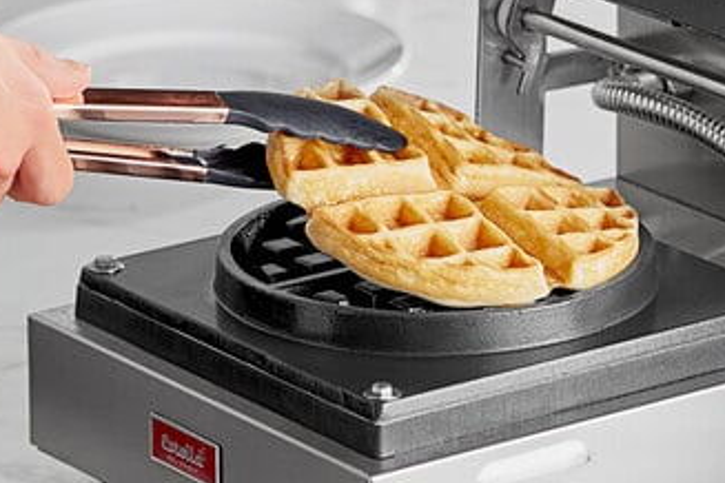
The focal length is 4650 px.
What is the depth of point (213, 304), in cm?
197.1
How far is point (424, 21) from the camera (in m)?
2.750
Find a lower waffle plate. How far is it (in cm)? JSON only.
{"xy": [442, 384], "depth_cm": 187.9}
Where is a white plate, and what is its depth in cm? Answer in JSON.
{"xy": [216, 38], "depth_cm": 270.3}
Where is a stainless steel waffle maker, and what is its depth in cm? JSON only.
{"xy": [721, 85], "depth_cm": 199.0}
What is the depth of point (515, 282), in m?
1.906
